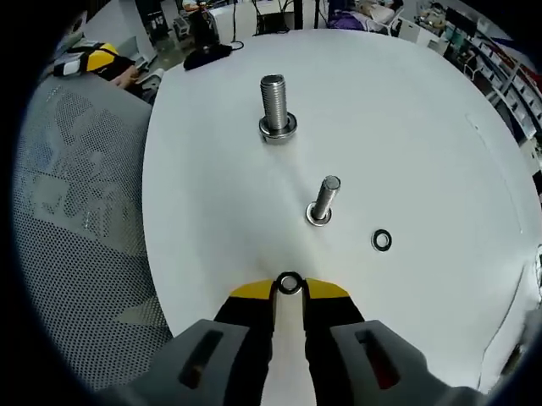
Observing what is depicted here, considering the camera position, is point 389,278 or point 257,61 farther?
point 257,61

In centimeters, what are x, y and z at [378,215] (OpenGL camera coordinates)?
(8.3, -1.1, -13.8)

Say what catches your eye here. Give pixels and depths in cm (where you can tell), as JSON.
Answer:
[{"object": "slim threaded stud", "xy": [324, 202], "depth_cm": 10.1}, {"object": "small dark washer", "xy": [289, 283], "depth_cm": 12.3}, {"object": "mesh chair", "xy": [76, 211]}, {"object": "white table", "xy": [407, 126], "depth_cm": 17.4}, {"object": "thicker stud", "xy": [275, 106], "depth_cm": 13.0}]

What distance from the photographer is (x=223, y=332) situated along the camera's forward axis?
2.04 inches

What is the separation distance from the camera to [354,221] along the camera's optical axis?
0.138 m

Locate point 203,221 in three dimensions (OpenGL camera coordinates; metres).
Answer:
(-0.069, -0.016, -0.147)

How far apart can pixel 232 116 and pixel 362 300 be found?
0.232m

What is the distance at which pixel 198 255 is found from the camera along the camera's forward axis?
13.7cm

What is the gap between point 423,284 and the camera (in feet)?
0.367

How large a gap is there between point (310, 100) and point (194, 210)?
0.595ft

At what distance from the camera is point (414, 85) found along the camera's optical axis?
214 millimetres

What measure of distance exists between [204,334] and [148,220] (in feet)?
0.510

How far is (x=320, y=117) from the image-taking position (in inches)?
7.13

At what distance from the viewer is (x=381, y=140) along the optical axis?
0.545 feet

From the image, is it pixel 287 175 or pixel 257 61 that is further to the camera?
pixel 257 61

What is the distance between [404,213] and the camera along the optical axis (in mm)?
137

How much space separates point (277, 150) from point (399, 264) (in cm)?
15.3

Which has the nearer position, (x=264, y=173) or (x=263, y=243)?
(x=263, y=243)
